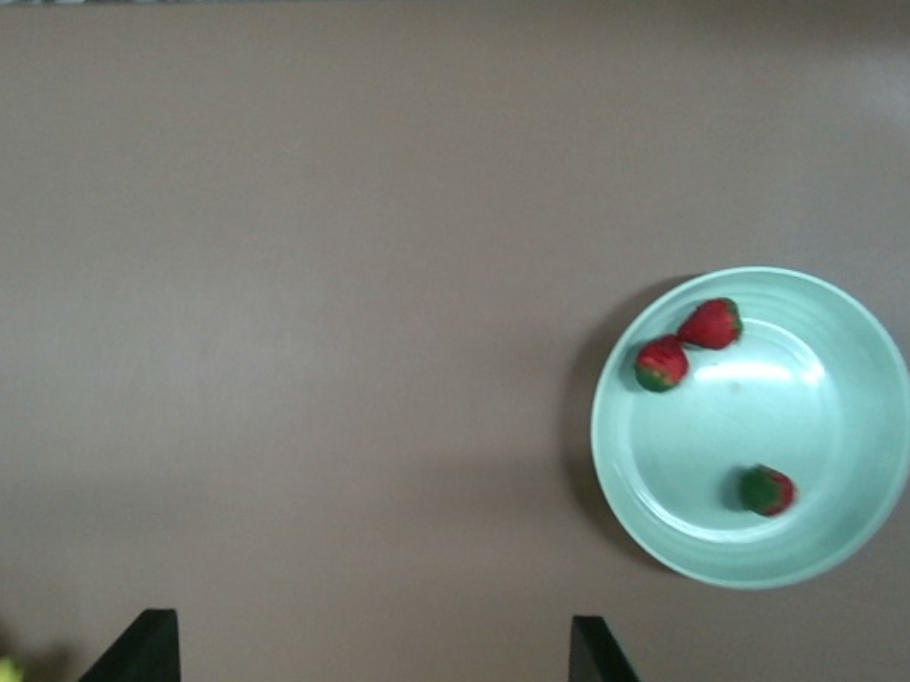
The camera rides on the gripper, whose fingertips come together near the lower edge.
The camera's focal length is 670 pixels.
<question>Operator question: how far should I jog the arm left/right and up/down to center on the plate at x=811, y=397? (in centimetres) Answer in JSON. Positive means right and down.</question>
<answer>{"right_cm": 26.4, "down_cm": -4.1}</answer>
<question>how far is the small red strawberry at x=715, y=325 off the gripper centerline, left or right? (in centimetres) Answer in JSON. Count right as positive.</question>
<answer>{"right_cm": 19.0}</answer>
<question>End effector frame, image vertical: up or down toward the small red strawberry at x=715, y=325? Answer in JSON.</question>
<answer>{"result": "up"}</answer>
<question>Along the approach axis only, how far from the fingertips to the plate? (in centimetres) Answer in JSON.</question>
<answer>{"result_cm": 26.8}</answer>
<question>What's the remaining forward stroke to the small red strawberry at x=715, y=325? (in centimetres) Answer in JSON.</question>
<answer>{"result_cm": 24.5}</answer>
